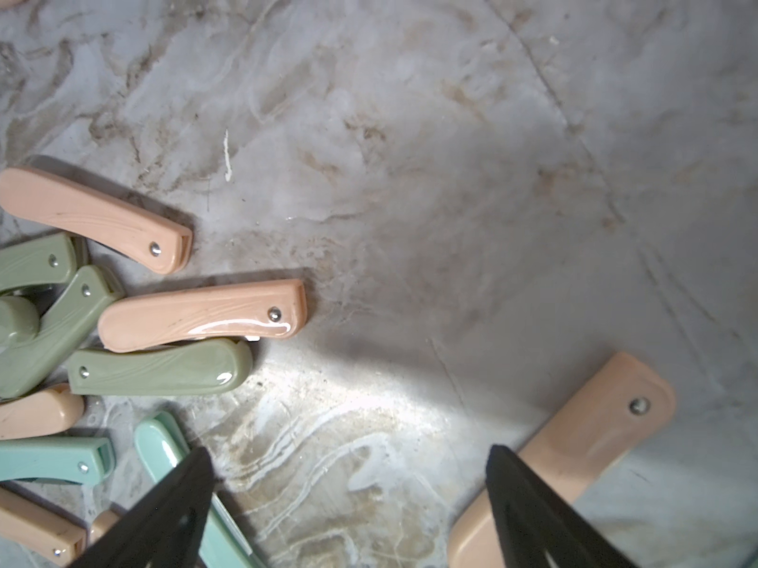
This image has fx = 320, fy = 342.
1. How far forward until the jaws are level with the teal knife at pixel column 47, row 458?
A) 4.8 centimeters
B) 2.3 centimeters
A
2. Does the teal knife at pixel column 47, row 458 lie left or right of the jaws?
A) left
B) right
A
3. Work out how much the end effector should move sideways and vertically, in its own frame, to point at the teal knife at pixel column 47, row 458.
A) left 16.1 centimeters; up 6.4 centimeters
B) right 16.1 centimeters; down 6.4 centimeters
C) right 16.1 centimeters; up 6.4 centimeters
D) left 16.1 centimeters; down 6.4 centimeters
D
